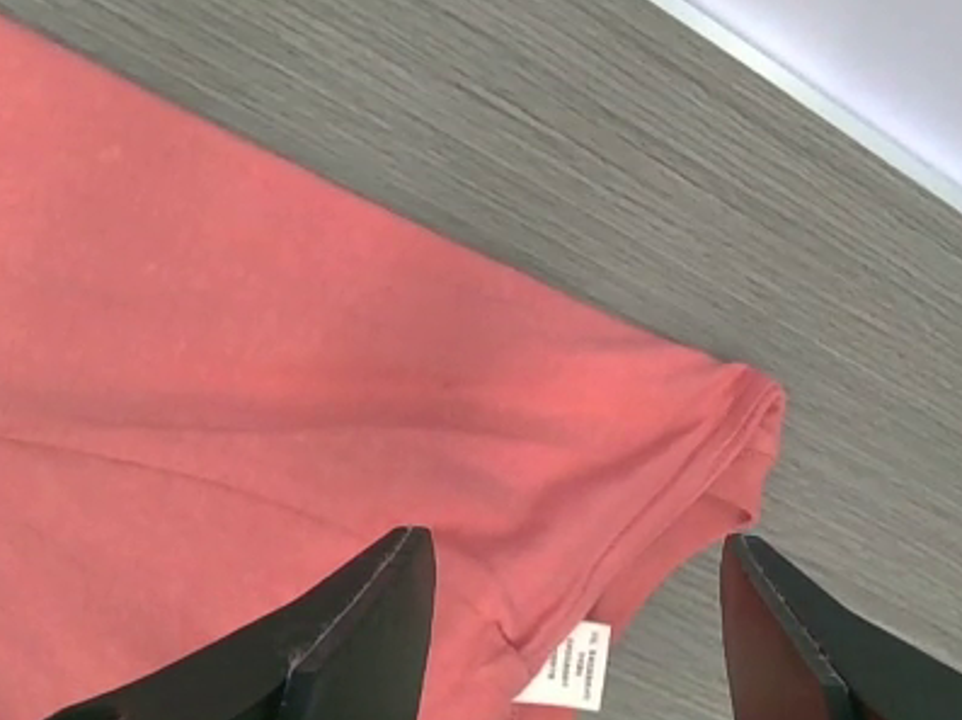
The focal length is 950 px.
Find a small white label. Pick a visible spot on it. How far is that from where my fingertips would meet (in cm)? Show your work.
Where the fingertips would meet: pixel (572, 555), depth ≈ 14.9 cm
Small white label: pixel (577, 667), depth ≈ 28.8 cm
Ahead = object depth − fingertip depth = 28.8 − 14.9 = 13.9 cm
Right of the fingertips ≈ -0.1 cm
Down from the fingertips ≈ 5.1 cm
Straight-line distance = √(ahead² + right² + down²) = √(13.9² + (-0.1)² + 5.1²) = 14.8 cm
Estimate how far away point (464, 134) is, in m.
0.284
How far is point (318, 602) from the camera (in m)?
0.110
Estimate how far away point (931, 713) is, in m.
0.078
